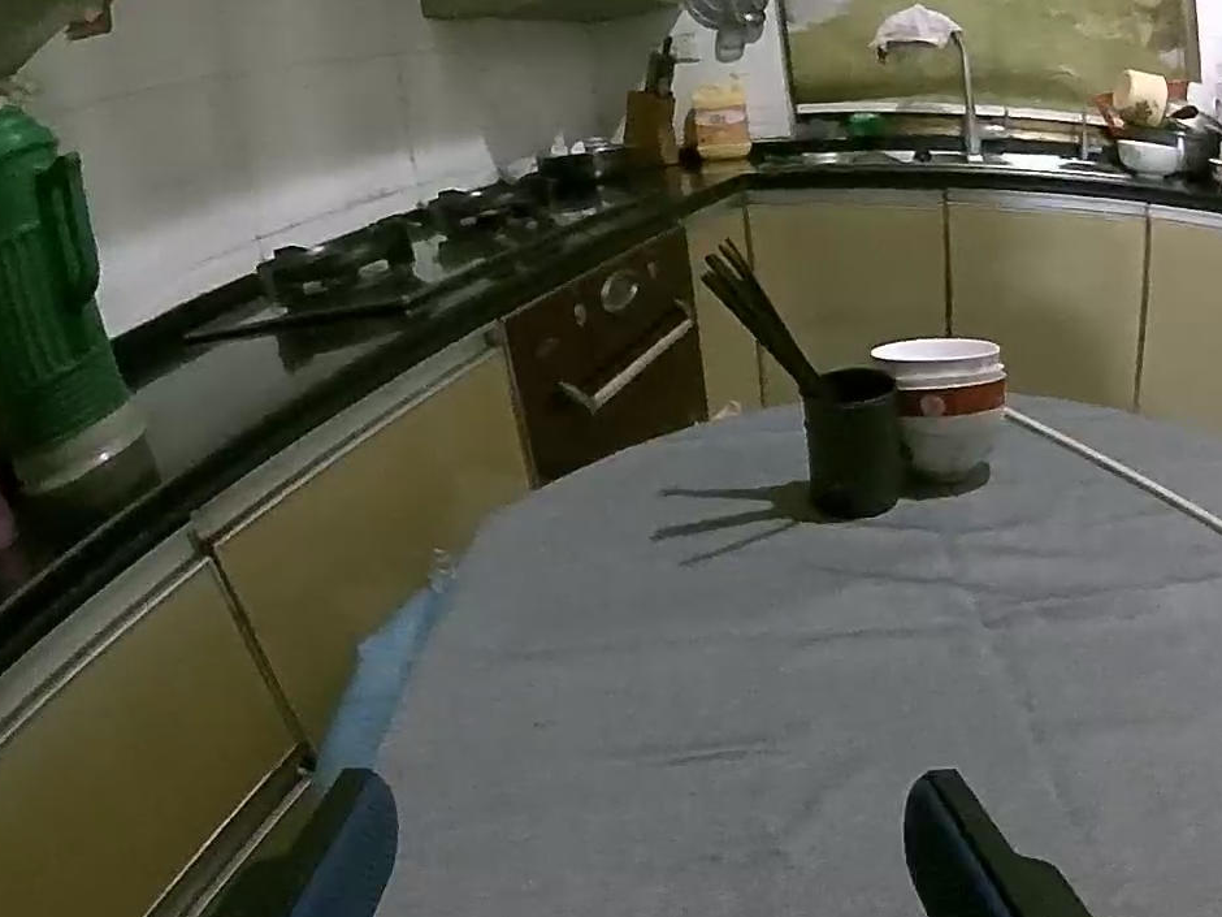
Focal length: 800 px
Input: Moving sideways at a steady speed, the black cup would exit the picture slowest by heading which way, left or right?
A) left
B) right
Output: A)
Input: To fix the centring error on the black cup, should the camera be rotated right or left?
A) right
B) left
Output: A)
